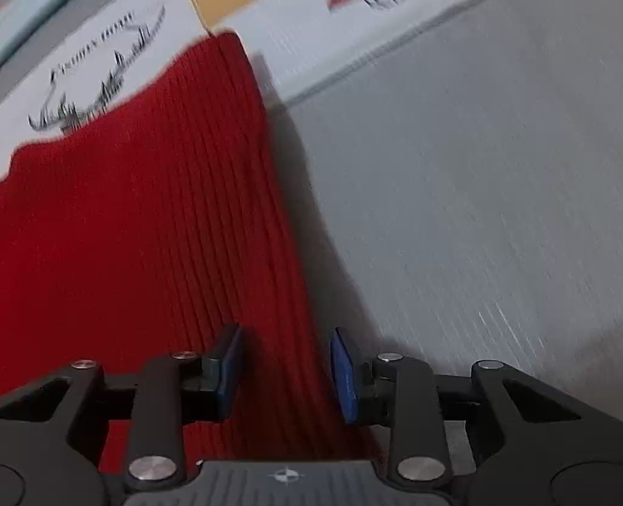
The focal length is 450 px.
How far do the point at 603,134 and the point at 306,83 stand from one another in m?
0.18

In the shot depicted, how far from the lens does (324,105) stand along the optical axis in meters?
0.26

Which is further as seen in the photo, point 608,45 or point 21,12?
point 21,12

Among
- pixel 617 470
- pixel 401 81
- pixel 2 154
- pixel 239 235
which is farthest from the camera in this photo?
pixel 2 154

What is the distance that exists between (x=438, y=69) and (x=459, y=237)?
106 millimetres

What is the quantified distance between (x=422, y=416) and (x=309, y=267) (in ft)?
0.52

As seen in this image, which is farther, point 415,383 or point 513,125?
point 513,125

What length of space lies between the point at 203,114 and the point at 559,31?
211 millimetres

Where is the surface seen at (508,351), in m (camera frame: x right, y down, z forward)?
(0.083, 0.042, 0.177)

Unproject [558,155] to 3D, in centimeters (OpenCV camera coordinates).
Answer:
(12.2, -4.6, 19.7)

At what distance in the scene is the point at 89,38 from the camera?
0.43 m

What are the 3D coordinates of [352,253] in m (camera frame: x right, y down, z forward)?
(0.020, 0.000, 0.223)

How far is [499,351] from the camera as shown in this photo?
179 mm

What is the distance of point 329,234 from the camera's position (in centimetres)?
23.1

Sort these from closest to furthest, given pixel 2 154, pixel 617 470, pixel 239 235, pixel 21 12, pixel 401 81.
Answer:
1. pixel 617 470
2. pixel 239 235
3. pixel 401 81
4. pixel 2 154
5. pixel 21 12

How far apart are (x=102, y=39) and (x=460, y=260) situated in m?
0.43

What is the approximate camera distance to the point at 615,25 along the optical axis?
0.674 feet

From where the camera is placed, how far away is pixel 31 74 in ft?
1.53

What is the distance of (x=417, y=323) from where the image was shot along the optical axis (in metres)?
0.20

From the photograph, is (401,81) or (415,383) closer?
(415,383)

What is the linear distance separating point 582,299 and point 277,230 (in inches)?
5.28

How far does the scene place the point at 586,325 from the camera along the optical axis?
6.58 inches

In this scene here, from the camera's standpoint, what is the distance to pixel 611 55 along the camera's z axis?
7.93 inches
